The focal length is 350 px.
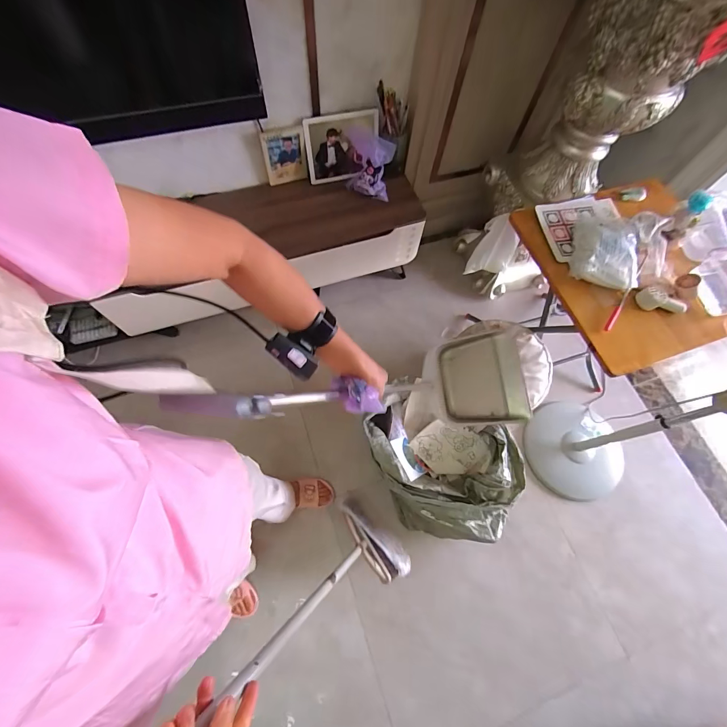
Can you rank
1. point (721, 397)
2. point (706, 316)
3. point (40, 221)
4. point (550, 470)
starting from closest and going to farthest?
point (40, 221), point (721, 397), point (706, 316), point (550, 470)

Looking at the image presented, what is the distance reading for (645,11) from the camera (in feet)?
2.648

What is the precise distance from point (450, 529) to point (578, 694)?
776 mm

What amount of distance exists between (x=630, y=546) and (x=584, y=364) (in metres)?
0.749

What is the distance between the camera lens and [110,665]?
0.273m

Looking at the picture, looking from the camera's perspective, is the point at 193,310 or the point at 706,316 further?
the point at 193,310

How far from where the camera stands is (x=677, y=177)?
1.347 metres

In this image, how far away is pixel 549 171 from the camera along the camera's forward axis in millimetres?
1286

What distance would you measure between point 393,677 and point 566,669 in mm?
583

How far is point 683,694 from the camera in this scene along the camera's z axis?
1179 millimetres

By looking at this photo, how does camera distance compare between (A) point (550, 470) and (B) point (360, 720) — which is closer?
(B) point (360, 720)

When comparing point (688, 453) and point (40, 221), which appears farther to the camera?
point (688, 453)

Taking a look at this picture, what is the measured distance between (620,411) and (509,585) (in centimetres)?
88.1

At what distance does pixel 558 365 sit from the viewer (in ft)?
5.251

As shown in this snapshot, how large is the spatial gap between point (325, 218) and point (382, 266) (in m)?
0.326

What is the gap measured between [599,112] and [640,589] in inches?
66.16

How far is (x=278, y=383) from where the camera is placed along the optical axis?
5.055 ft

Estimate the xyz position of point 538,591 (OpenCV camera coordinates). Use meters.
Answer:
(0.648, 0.839, 1.293)

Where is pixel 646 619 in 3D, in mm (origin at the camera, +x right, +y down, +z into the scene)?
(1052, 948, 1299)

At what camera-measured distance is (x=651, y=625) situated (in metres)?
1.290

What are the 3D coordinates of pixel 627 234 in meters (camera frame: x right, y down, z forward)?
(0.744, -0.365, 0.974)

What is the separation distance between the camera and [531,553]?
1.361m

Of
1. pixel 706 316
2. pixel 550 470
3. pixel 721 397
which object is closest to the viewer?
pixel 721 397
